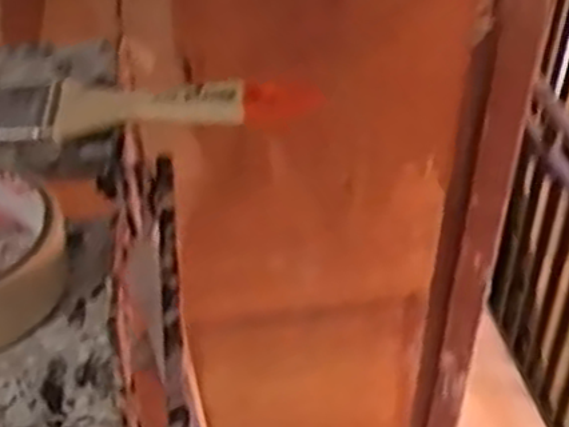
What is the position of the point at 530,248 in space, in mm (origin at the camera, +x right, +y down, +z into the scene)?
(718, 103, 2714)

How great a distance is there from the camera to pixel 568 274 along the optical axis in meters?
2.626

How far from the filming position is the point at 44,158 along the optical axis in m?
0.403

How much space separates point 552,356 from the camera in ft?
8.775

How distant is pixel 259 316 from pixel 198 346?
0.101m

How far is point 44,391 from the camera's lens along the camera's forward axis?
30.3 cm

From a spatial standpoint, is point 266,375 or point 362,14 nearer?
point 362,14

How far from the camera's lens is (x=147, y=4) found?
1.014m

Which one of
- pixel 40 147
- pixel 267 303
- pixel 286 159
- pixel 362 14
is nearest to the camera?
pixel 40 147

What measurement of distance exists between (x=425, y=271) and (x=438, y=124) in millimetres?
241

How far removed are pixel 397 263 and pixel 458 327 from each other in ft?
0.648

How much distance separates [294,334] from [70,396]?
1072 millimetres

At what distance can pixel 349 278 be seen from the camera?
51.61 inches

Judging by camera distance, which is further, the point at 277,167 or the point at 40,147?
the point at 277,167

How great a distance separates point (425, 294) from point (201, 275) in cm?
32.3

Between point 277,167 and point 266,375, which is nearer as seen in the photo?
point 277,167

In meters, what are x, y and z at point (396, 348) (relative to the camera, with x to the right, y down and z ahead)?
(0.166, 0.202, 1.392)

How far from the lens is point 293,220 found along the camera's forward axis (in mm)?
1240

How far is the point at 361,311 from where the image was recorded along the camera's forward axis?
4.431 feet

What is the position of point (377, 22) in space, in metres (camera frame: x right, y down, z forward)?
(0.107, -0.219, 1.083)

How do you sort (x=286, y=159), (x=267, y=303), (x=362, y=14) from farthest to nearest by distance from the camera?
(x=267, y=303) > (x=286, y=159) > (x=362, y=14)

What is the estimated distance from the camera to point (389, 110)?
1.149 metres

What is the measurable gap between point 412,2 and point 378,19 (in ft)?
0.139
